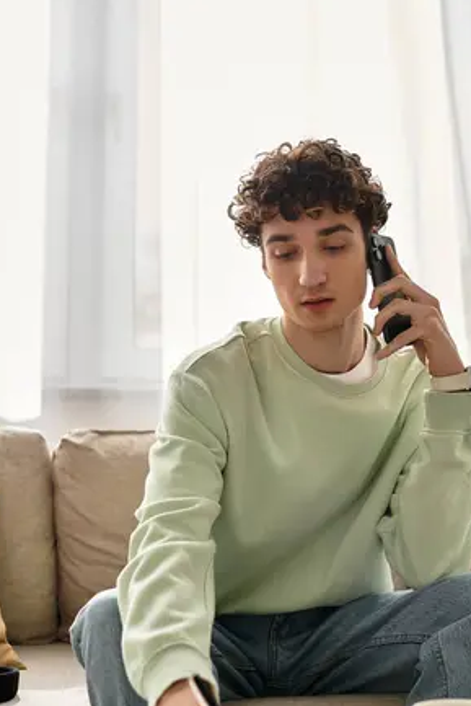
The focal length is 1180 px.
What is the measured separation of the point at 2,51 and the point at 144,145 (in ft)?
1.23

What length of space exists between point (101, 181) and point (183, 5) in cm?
47

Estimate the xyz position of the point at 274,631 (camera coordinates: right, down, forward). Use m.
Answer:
(0.05, 0.38, 1.61)

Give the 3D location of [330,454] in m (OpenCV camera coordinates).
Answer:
(0.13, 0.14, 1.67)

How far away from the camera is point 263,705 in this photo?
1.52 metres

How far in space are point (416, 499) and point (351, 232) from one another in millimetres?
395

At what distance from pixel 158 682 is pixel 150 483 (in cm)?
37

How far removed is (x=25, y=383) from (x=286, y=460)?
1.11 metres

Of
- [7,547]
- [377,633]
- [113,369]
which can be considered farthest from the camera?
[113,369]

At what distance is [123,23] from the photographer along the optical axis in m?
2.77

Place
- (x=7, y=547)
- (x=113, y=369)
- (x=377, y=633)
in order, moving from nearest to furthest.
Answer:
(x=377, y=633), (x=7, y=547), (x=113, y=369)

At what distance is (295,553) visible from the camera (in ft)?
5.45

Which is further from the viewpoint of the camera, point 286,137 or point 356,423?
point 286,137

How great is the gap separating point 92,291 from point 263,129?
1.86 ft

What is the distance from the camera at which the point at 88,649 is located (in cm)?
146

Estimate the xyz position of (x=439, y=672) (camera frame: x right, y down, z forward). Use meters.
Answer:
(0.25, 0.40, 1.45)

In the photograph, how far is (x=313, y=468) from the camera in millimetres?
1649

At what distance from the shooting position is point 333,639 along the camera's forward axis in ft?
5.23

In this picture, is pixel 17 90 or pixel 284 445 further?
pixel 17 90

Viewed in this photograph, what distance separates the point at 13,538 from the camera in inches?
89.5

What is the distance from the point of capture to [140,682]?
118cm

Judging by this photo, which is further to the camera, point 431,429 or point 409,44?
point 409,44

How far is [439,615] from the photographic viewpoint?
1.51 meters
